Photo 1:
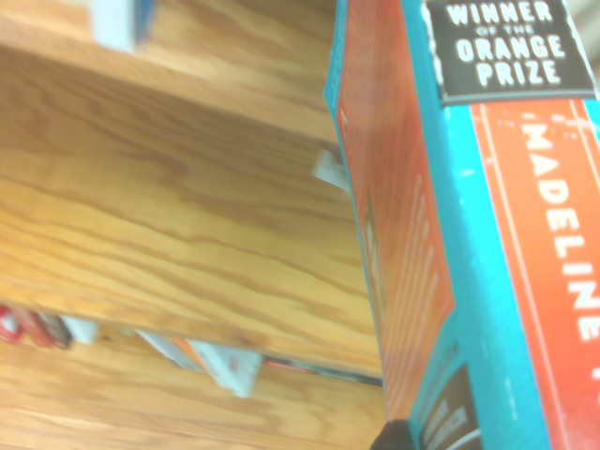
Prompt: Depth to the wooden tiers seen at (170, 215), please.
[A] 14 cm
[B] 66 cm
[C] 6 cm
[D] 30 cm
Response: B

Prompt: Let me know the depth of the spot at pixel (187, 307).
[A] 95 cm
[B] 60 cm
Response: B

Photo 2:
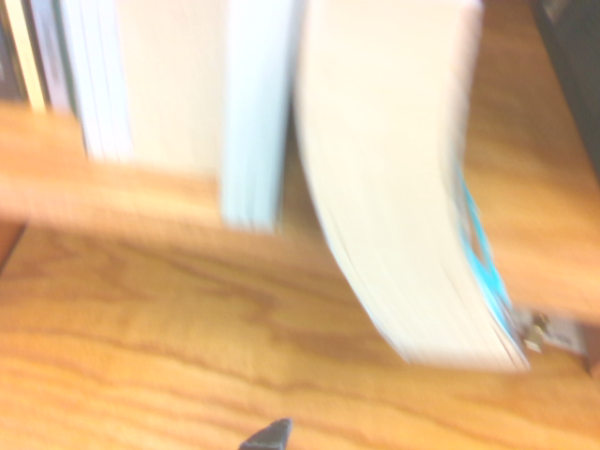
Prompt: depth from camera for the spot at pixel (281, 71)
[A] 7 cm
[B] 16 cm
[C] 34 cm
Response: B

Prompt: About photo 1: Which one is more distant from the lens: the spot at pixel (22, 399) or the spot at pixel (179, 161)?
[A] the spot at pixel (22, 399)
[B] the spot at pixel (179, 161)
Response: A

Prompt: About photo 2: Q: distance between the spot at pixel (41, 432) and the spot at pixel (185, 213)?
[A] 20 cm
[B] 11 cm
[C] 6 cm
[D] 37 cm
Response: D

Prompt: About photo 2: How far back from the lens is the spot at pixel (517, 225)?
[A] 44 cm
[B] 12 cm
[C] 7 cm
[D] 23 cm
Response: D

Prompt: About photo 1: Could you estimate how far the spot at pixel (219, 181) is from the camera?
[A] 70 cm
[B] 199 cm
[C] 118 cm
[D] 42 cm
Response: A

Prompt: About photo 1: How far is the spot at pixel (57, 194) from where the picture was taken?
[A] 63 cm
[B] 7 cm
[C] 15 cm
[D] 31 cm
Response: A

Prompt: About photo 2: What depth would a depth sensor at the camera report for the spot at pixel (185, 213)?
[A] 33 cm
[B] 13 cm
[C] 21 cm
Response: C

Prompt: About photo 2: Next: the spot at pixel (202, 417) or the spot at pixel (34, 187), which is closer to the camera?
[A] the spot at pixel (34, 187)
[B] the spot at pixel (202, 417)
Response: A

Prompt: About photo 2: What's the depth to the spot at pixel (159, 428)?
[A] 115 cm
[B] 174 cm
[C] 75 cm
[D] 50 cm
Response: D

